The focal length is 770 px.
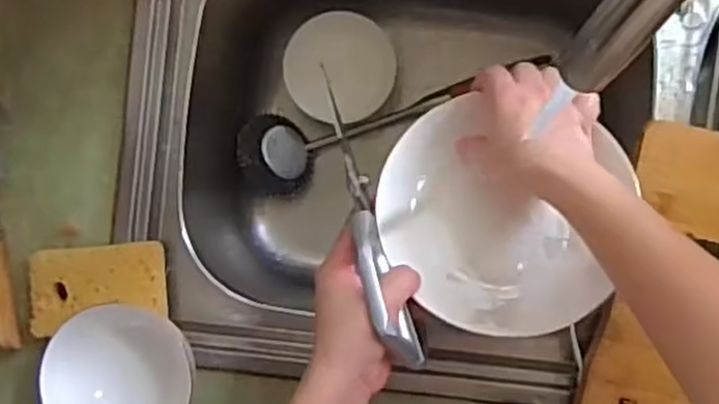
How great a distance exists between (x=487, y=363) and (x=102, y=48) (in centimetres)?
42.2

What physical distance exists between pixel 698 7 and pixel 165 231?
0.474 meters

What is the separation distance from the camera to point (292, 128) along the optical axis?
820 millimetres

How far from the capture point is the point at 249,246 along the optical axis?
2.679 ft

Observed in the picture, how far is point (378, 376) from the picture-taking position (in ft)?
1.640

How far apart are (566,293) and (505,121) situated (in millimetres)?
125

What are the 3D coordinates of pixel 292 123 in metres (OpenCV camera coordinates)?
(-0.072, -0.084, 0.822)

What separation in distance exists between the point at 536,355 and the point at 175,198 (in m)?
0.331

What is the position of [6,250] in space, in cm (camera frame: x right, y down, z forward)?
(-30.0, 4.1, 65.2)

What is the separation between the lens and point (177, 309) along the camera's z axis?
2.176 feet

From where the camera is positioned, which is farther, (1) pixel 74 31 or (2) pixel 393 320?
(1) pixel 74 31

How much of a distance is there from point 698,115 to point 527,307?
223mm

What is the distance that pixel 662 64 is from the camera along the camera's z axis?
619 mm

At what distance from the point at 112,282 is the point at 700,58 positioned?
50.6 cm

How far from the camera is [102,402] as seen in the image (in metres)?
0.605

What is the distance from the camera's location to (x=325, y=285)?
19.86 inches

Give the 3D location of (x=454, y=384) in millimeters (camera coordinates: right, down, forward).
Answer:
(74, 143, 601)

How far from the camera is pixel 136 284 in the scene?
0.629 metres

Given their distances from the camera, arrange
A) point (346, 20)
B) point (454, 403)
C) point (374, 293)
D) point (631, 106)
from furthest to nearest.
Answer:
point (346, 20) → point (631, 106) → point (454, 403) → point (374, 293)

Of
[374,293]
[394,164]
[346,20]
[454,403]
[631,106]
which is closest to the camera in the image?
[374,293]

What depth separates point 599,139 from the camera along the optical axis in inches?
20.89

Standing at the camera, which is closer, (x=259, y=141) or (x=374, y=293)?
(x=374, y=293)

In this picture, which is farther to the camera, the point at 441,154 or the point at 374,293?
the point at 441,154
